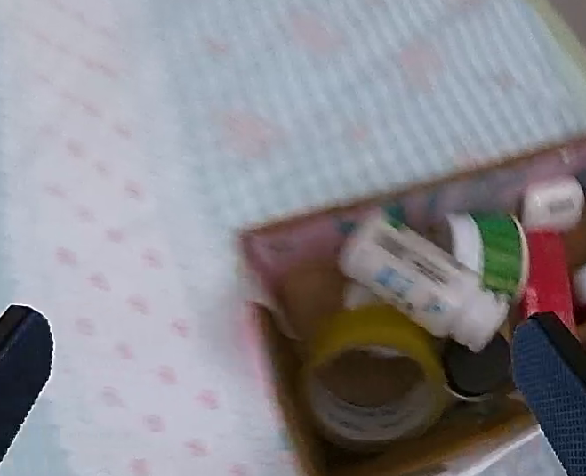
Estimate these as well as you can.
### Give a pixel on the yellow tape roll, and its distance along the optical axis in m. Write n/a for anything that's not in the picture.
column 369, row 370, 0.388 m

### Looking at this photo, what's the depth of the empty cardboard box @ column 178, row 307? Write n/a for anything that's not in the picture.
n/a

